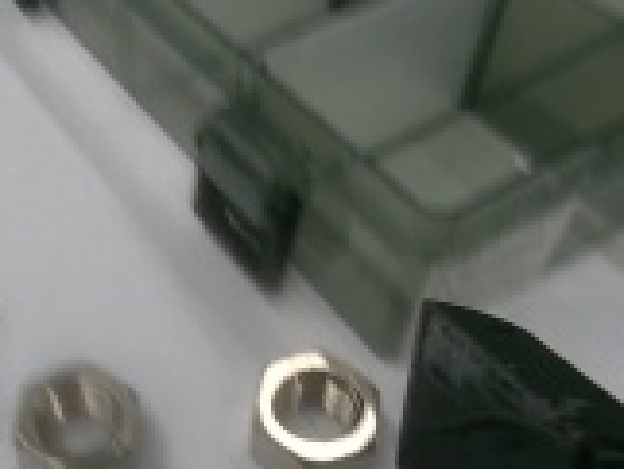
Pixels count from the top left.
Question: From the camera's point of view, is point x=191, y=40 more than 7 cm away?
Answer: Yes

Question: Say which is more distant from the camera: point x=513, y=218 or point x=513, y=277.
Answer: point x=513, y=277

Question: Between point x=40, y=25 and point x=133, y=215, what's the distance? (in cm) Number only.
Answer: 7.8

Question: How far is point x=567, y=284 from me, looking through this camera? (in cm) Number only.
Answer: 18.5

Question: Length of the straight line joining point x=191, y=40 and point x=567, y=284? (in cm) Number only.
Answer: 9.0

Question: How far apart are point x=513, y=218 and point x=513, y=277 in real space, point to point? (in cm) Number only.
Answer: 2.7

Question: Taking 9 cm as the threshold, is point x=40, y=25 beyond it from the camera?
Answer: Yes

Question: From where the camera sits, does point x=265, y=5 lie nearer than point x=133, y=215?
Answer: No

